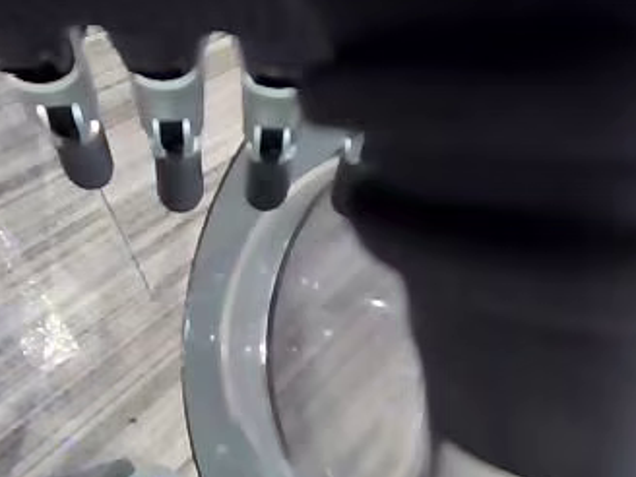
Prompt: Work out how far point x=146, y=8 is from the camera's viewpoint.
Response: Point x=146, y=8 sits about 72 millimeters away.

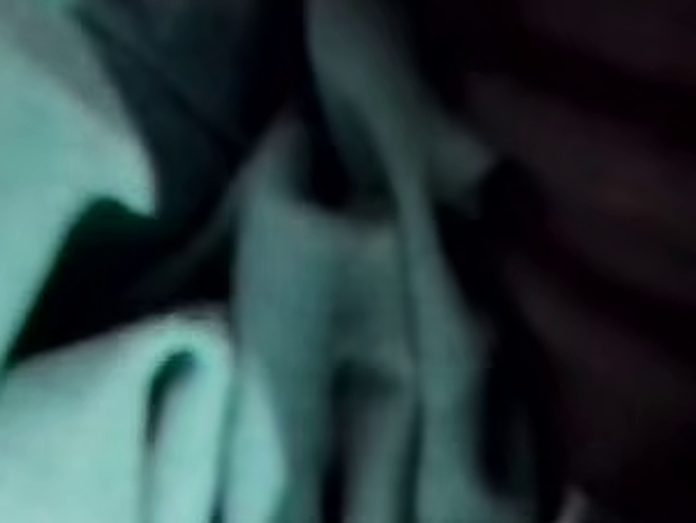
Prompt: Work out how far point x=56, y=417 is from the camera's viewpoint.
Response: Point x=56, y=417 sits about 61 millimeters away.

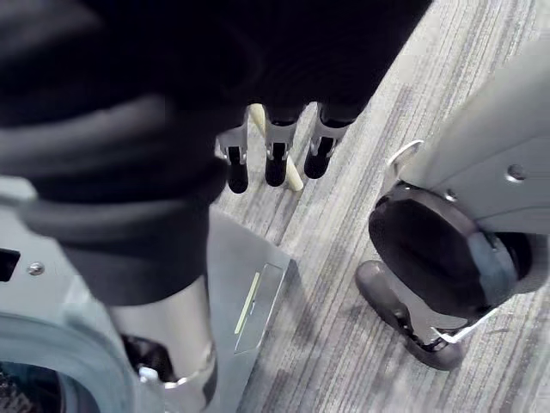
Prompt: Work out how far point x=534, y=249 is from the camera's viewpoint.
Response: Point x=534, y=249 sits about 138 millimeters away.

